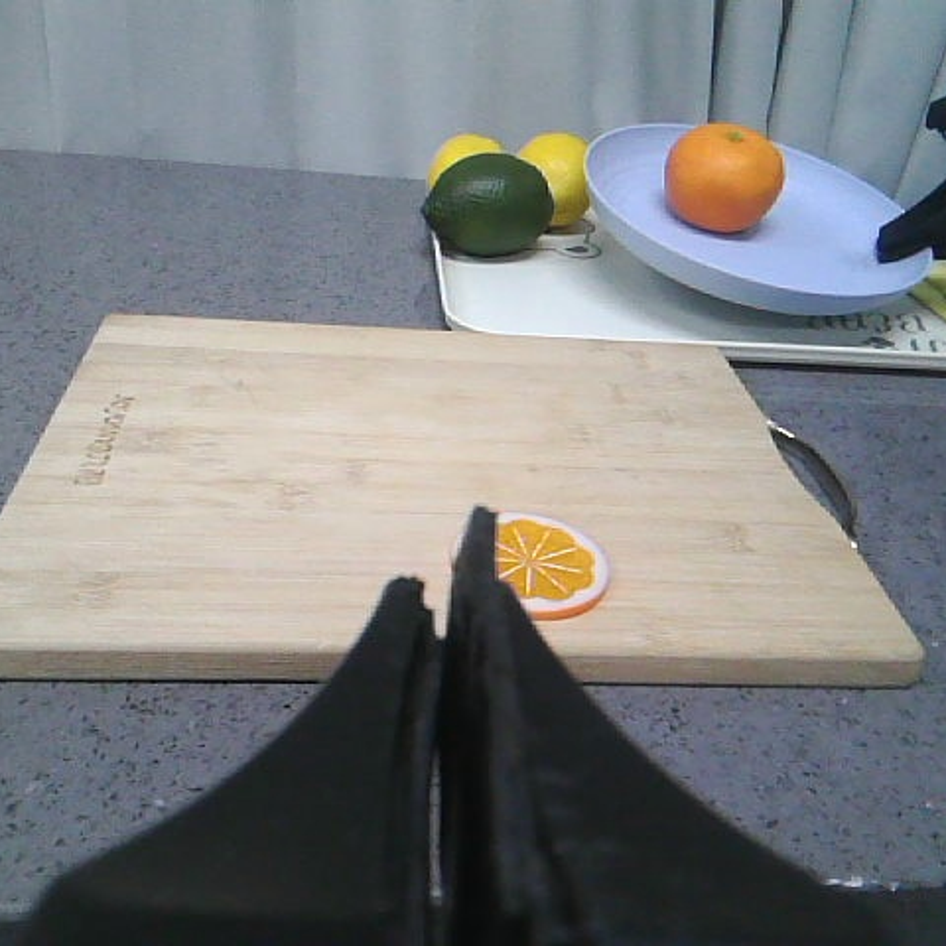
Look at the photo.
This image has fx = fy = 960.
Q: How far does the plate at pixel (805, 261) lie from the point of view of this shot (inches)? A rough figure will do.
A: Around 25 inches.
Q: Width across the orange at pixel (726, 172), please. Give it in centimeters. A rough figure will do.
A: Around 7 centimeters.
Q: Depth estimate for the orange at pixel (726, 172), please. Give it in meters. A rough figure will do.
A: Around 0.60 meters.
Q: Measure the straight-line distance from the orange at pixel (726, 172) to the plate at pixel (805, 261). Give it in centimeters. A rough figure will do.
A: Around 8 centimeters.
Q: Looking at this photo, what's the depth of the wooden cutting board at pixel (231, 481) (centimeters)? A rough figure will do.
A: Around 39 centimeters.
